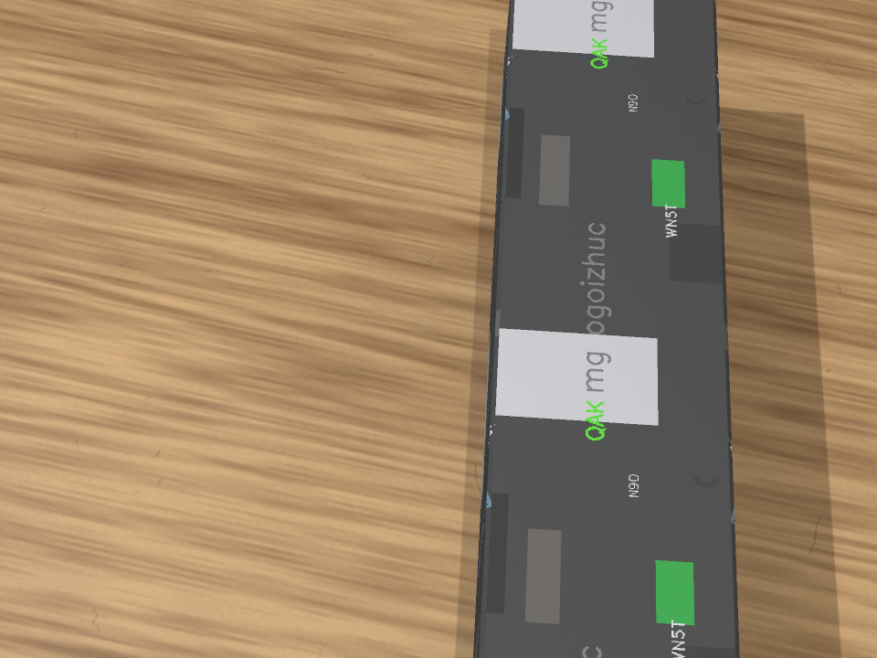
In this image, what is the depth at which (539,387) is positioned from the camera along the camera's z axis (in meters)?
0.310

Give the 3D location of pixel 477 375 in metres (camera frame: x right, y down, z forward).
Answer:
(0.008, 0.009, 0.357)

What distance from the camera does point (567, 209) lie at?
33.1 centimetres

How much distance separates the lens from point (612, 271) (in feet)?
1.063

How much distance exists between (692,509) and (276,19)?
17.0 centimetres

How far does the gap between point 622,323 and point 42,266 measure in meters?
0.128

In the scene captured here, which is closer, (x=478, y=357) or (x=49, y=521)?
(x=49, y=521)

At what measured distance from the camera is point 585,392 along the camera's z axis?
0.310 metres

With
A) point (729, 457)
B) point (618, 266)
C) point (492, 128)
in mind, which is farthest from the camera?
point (492, 128)

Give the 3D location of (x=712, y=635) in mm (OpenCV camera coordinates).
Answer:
(45, 50, 286)

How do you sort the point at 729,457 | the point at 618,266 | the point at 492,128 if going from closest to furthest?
the point at 729,457 → the point at 618,266 → the point at 492,128

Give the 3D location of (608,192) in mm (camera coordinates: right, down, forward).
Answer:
(33, -26, 334)

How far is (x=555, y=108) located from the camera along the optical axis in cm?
34.4

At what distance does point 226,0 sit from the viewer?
1.343 feet

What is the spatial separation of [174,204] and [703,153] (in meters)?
0.116

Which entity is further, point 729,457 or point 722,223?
point 722,223

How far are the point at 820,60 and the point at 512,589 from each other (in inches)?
6.86

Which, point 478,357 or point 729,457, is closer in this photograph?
point 729,457

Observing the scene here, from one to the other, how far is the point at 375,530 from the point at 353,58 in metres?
0.120

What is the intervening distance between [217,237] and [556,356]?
3.71 inches

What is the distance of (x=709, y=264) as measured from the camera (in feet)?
1.067

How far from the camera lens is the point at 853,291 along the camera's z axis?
0.370 meters

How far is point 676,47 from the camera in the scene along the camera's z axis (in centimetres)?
35.4
